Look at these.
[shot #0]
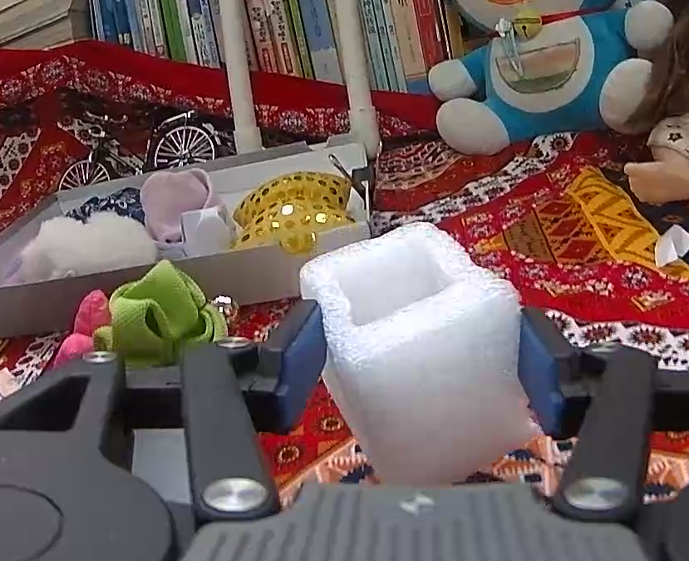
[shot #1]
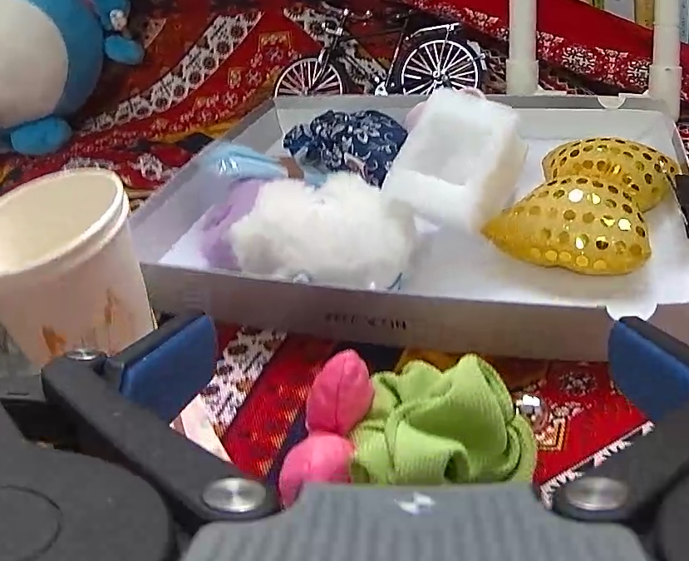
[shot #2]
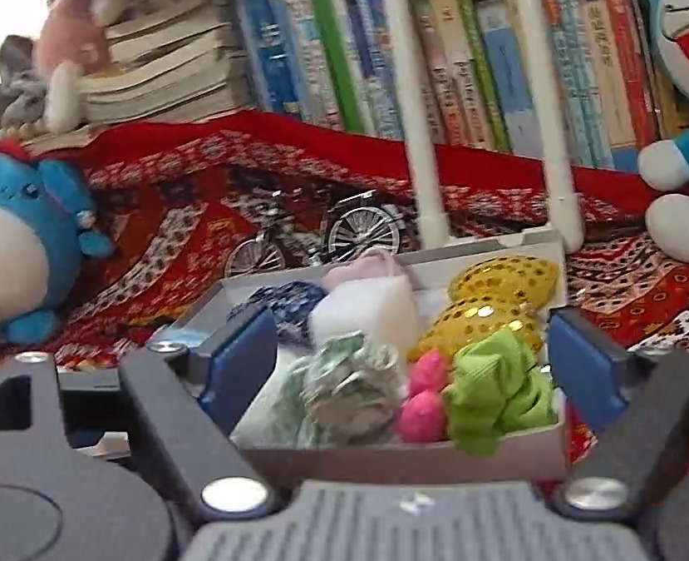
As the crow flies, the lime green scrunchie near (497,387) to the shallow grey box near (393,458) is 6.0 cm.
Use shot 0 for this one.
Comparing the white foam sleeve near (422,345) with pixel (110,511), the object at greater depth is the white foam sleeve near (422,345).
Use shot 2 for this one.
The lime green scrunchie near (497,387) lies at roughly 27.6 cm from the camera.
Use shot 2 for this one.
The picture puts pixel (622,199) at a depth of 47.5 cm.
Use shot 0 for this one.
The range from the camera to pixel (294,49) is 60.9 cm.
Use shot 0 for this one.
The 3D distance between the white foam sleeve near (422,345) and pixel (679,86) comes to 33.1 cm.
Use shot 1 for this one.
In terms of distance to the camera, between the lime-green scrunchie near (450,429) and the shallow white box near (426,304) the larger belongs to the shallow white box.
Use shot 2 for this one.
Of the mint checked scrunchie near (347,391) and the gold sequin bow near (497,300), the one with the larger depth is the gold sequin bow.
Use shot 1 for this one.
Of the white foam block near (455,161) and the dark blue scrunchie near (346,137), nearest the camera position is the white foam block.
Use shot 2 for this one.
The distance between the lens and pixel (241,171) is 57.9 cm.
